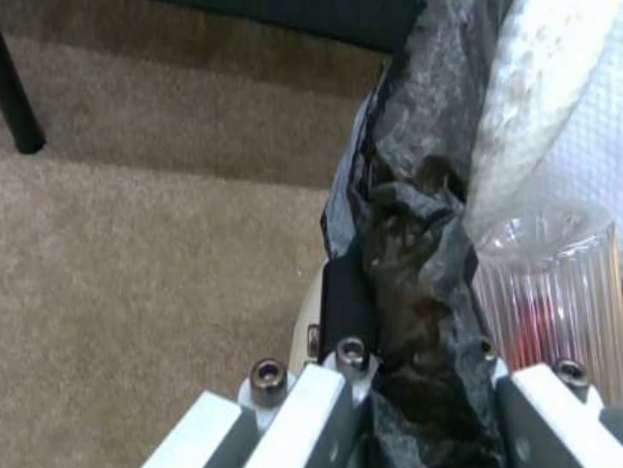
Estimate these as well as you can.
the point at x=229, y=239 camera depth:
47.0 centimetres
Euclidean distance the point at x=313, y=15 to the point at x=47, y=302:
31.1 centimetres
measured distance the point at x=239, y=210 to the point at x=83, y=340:
18.0 centimetres
range to the point at x=47, y=302:
40.7 centimetres
the point at x=83, y=340 depth value:
40.0 centimetres
farther object (the point at x=363, y=295 | the point at x=311, y=258):
the point at x=311, y=258
